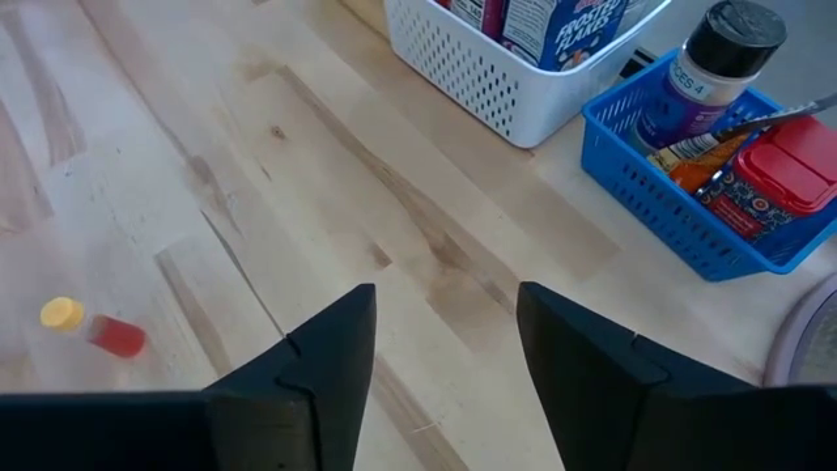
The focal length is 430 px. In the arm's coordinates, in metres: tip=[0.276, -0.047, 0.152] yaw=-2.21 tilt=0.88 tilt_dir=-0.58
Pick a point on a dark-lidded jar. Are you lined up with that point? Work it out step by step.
Dark-lidded jar: pixel (714, 66)
Going straight down, the gripper lands at: (451, 401)
Gap right in the picture ≈ 0.160 m
Gap up in the picture ≈ 0.172 m
Picture right, in the arm's axes = (cos(yaw), sin(yaw)) = (cos(-2.21), sin(-2.21)) = (-0.597, -0.803)
Picture up, in the arm's axes = (-sin(yaw), cos(yaw)) = (0.803, -0.597)
Move = gap right * picture right + gap up * picture up = 0.160 * (-0.597, -0.803) + 0.172 * (0.803, -0.597) = (0.043, -0.231) m
Goal = tip + move = (0.276, -0.047) + (0.043, -0.231) = (0.319, -0.278) m
Distance to move = sqrt(0.043^2 + (-0.231)^2) = 0.235 m
Lined up (within 0.02 m)? 0.235 >= 0.02, so no
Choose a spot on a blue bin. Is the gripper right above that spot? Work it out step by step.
Blue bin: pixel (692, 208)
Going straight down, the gripper lands at: (451, 401)
Gap right in the picture ≈ 0.146 m
Gap up in the picture ≈ 0.100 m
Picture right, in the arm's axes = (cos(yaw), sin(yaw)) = (cos(-2.21), sin(-2.21)) = (-0.597, -0.803)
Picture up, in the arm's axes = (-sin(yaw), cos(yaw)) = (0.803, -0.597)
Move = gap right * picture right + gap up * picture up = 0.146 * (-0.597, -0.803) + 0.100 * (0.803, -0.597) = (-0.007, -0.177) m
Goal = tip + move = (0.276, -0.047) + (-0.007, -0.177) = (0.269, -0.224) m
Distance to move = sqrt((-0.007)^2 + (-0.177)^2) = 0.177 m
Lined up (within 0.02 m)? 0.177 >= 0.02, so no
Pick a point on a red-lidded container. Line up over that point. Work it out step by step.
Red-lidded container: pixel (785, 177)
Going straight down, the gripper lands at: (451, 401)
Gap right in the picture ≈ 0.181 m
Gap up in the picture ≈ 0.101 m
Picture right, in the arm's axes = (cos(yaw), sin(yaw)) = (cos(-2.21), sin(-2.21)) = (-0.597, -0.803)
Picture up, in the arm's axes = (-sin(yaw), cos(yaw)) = (0.803, -0.597)
Move = gap right * picture right + gap up * picture up = 0.181 * (-0.597, -0.803) + 0.101 * (0.803, -0.597) = (-0.027, -0.206) m
Goal = tip + move = (0.276, -0.047) + (-0.027, -0.206) = (0.249, -0.253) m
Distance to move = sqrt((-0.027)^2 + (-0.206)^2) = 0.208 m
Lined up before the move (within 0.02 m)? 0.208 >= 0.02, so no
